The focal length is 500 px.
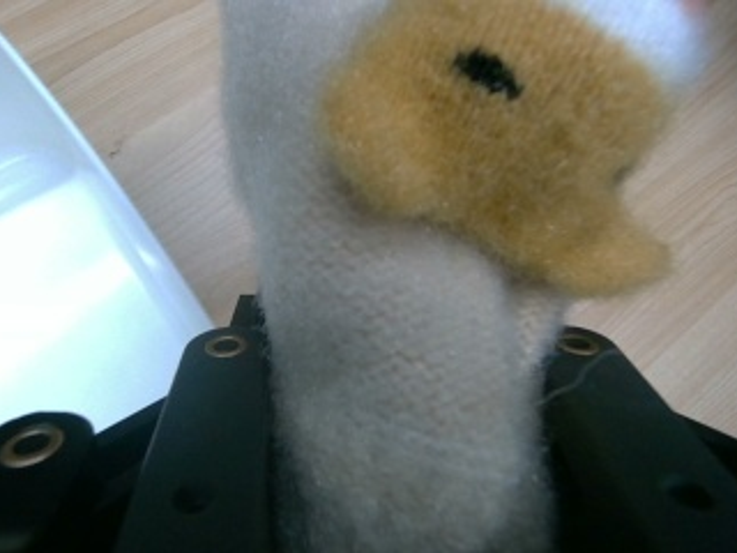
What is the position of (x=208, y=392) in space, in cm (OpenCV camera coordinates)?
(-2.2, 1.6, 6.8)

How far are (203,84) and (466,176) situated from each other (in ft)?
0.864

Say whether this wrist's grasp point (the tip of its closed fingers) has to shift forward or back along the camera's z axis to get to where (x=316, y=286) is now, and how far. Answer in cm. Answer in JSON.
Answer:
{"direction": "back", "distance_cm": 4.1}

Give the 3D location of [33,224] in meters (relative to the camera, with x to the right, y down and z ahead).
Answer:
(-0.173, -0.027, 0.247)

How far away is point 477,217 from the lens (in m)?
0.067

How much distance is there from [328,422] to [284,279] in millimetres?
20

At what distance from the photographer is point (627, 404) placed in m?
0.069

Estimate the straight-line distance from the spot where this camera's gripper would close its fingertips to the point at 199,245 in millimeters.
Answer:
176

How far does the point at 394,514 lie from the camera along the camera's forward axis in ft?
0.212

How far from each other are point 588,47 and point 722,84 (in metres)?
0.365

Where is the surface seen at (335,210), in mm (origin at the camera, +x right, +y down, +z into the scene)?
(-4, -9, 66)

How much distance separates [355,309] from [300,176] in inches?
0.77

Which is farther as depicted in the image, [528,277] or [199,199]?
[199,199]

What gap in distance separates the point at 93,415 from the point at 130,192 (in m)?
0.116

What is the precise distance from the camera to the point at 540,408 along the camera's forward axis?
0.072m

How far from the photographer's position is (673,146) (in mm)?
325

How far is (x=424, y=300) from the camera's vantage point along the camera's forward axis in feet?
0.213

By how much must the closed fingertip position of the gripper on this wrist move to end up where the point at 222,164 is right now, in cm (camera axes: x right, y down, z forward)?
(-8.0, -5.8, 16.6)

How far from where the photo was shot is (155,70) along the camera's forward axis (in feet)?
0.925

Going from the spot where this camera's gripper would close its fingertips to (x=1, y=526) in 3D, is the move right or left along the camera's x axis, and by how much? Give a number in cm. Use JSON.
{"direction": "left", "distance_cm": 3.6}

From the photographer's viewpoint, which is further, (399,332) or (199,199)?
(199,199)

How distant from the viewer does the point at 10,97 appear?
0.219 meters

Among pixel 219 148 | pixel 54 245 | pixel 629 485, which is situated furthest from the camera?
pixel 219 148

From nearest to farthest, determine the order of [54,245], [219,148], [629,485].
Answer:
[629,485] → [54,245] → [219,148]

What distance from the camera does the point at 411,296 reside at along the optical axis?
0.212 feet

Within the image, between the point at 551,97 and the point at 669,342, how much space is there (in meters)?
0.278
